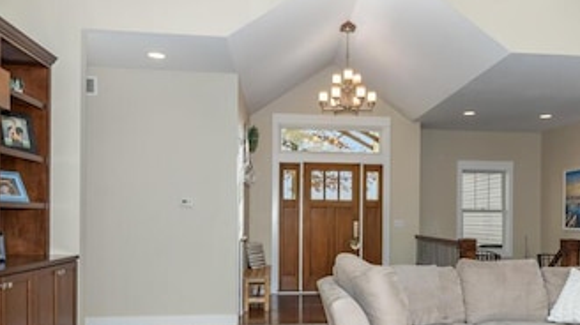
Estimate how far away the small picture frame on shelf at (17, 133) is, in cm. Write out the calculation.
Opposite edges: (17, 114), (17, 150)
True size ≈ 25.9 cm
Size in the image = 150 - 114 = 36 px
Focal length ≈ 500 px
Depth = focal length × true size / size in the image = 500 × 25.9 / 36 = 359.7 cm
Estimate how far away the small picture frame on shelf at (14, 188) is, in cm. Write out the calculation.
Opposite edges: (14, 170), (14, 203)
True size ≈ 23.3 cm
Size in the image = 203 - 170 = 33 px
Depth = focal length × true size / size in the image = 500 × 23.3 / 33 = 353.0 cm
